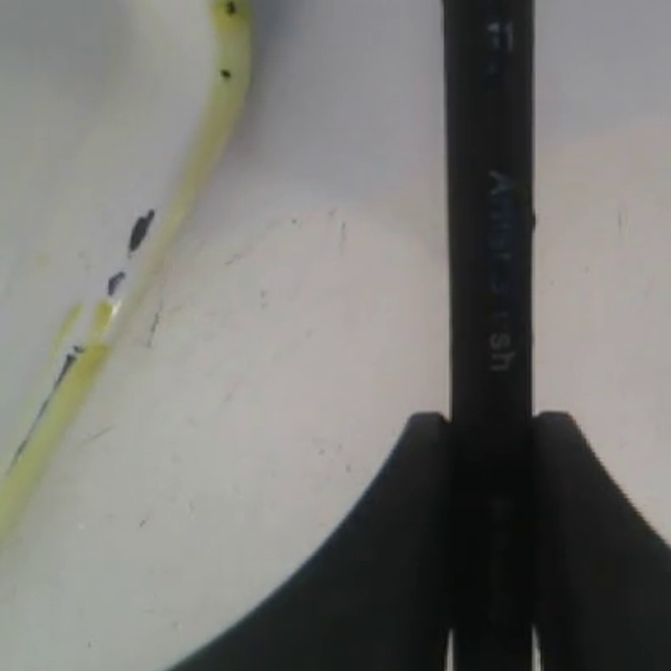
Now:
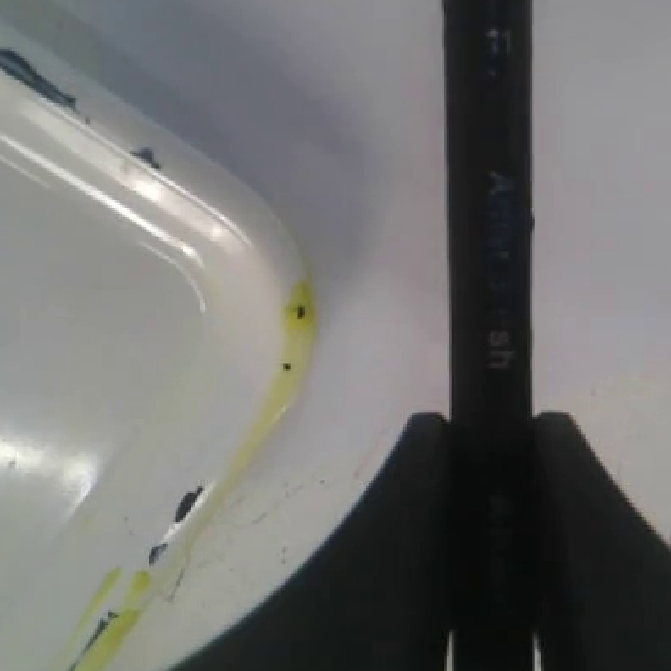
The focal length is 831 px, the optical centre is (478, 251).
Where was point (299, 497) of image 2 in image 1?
[269, 237]
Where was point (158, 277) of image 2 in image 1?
out of view
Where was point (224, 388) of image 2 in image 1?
[163, 105]
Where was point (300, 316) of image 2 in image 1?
[231, 12]
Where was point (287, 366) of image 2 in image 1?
[225, 73]
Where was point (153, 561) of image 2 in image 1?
[112, 291]
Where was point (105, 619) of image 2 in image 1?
[72, 354]
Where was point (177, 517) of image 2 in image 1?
[131, 245]
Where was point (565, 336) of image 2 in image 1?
[545, 51]
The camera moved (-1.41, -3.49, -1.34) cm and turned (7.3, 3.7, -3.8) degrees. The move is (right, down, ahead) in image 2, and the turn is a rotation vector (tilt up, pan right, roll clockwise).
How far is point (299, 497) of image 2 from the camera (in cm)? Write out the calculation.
Match in image 1: (269, 237)
Lens distortion: small
With the camera's turn undone = (269, 237) rotated by (-7.3, -3.7, 3.8) degrees = (208, 328)
Shift in y = 328 - 497 = -169 px
Pixels from centre = 328 - 251 = 77 px
Depth = (focal length * move down - pixels from centre * move ahead) / shift = (831 * (-3.49) - 77 * (-1.34)) / (-169) = (-2900.19 - (-103.18)) / (-169) = -2797.01 / (-169) = 16.6 cm
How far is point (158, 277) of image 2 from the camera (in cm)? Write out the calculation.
Match in image 1: out of view, so can't triangulate
Depth by eye: about 14.7 cm
